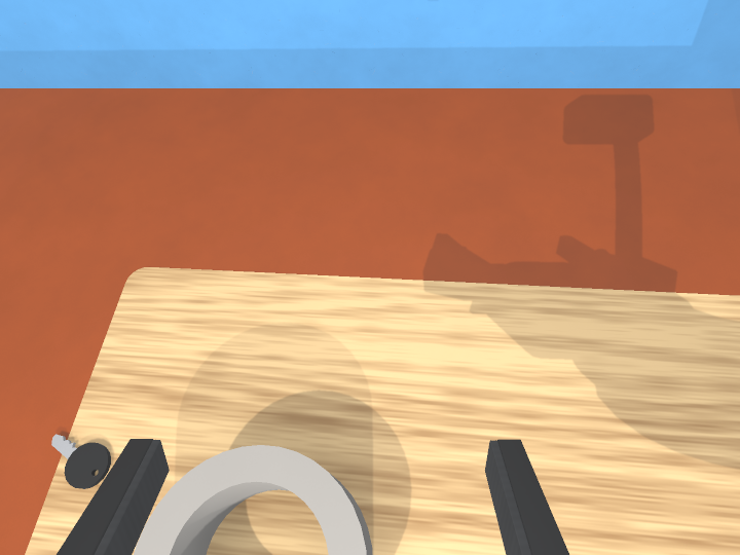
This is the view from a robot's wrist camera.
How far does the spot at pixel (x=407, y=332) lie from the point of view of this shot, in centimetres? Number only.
32.0
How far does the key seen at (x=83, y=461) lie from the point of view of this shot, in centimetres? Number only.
29.0
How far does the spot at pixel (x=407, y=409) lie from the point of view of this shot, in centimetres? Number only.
29.6
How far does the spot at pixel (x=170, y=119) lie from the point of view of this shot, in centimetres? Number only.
43.1
